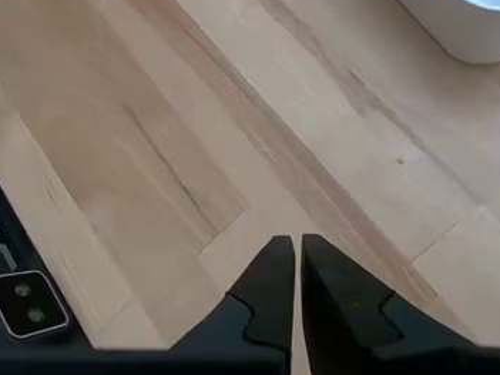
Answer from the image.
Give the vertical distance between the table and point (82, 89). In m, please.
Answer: It's 0.000 meters up.
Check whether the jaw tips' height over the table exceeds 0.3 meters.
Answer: Nope.
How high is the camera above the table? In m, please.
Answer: It's 0.257 meters up.
